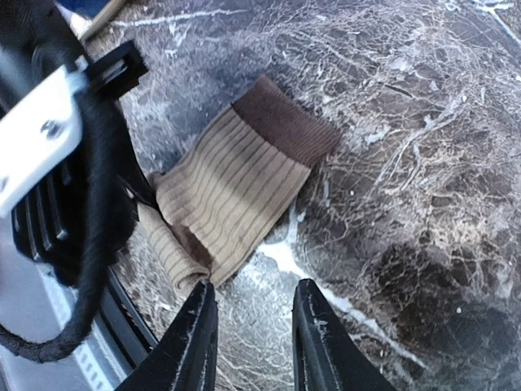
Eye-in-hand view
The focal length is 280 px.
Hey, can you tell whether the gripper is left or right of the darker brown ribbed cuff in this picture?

left

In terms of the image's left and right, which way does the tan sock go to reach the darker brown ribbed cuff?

right

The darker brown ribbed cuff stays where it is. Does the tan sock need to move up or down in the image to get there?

up

